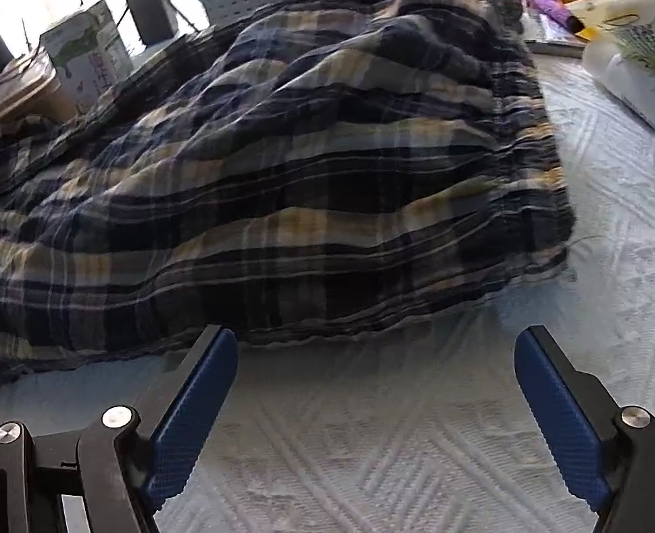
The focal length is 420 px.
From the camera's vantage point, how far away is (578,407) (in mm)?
72

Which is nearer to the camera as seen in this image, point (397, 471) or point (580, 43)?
point (397, 471)

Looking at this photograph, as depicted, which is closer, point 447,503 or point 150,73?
point 447,503

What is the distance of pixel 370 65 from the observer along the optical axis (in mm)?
140

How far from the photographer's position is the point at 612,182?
0.542 feet

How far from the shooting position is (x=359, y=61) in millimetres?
139

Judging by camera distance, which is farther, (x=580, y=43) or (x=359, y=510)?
(x=580, y=43)

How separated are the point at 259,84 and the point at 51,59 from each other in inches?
10.99

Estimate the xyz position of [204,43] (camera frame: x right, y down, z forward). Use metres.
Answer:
(-0.084, -0.141, 0.235)

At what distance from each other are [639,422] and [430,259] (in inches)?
3.46

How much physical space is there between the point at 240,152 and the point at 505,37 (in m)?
0.134

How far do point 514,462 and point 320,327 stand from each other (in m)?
0.081

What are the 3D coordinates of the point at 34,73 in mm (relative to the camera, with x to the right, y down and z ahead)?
(-318, -187, 325)

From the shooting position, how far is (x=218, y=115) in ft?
0.531

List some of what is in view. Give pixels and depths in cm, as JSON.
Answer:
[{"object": "white textured tablecloth", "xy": [380, 502], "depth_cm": 12.0}]

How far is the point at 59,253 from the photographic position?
15.0 centimetres

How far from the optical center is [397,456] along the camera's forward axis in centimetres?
12.8

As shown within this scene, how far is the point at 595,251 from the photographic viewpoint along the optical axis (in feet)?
0.488
